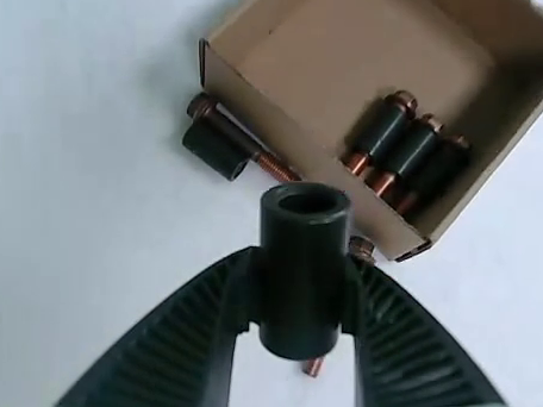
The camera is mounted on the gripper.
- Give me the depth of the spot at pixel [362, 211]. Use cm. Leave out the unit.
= 27.6
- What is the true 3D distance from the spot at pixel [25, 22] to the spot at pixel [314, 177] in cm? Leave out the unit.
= 17.5
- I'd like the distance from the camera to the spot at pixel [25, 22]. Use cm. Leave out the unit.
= 29.6
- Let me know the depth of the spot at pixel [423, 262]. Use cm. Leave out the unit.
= 29.6
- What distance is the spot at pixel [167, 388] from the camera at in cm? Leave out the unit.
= 9.1
